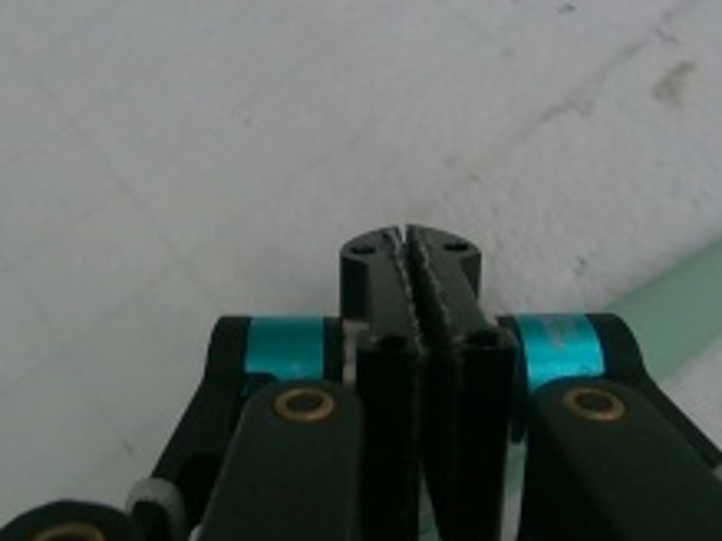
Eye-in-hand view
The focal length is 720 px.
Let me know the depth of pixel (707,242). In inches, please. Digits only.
4.6
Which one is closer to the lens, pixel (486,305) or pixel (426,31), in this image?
pixel (486,305)
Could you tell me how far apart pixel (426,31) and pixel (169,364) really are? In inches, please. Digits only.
3.1
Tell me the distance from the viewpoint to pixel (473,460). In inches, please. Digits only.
3.0
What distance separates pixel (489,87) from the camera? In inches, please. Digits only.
5.1
